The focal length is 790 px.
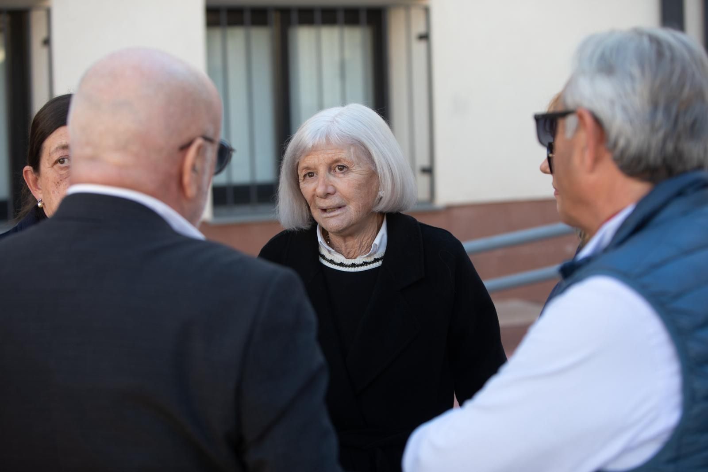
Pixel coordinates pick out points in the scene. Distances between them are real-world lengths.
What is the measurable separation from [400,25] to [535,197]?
1939 millimetres

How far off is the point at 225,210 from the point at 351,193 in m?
4.04

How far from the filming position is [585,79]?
154 centimetres

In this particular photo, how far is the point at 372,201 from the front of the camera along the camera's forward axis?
294 centimetres

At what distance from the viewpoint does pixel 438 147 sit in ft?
22.7

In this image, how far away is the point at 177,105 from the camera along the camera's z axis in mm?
1444

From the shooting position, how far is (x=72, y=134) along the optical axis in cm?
149

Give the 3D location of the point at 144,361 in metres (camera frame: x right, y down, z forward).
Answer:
(-0.35, 0.21, 1.34)

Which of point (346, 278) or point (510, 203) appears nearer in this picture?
point (346, 278)

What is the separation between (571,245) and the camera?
7137 millimetres

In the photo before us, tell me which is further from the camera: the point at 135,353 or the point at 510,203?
the point at 510,203

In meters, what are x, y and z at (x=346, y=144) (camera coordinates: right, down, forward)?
(-0.03, -0.34, 2.92)

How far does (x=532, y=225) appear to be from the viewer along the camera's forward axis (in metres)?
7.05

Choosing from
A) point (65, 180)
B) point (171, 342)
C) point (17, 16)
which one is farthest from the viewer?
point (17, 16)

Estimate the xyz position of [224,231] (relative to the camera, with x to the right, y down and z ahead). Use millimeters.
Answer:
(-1070, -36, 6516)

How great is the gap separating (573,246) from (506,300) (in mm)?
789

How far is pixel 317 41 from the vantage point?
695 centimetres

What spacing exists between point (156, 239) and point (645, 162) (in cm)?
92

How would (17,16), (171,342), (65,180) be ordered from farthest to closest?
(17,16) > (65,180) > (171,342)

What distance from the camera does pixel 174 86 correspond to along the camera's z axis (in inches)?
56.8

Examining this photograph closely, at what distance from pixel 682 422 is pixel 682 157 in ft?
1.63

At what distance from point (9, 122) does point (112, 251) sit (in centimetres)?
564

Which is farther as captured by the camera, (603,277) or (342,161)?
(342,161)
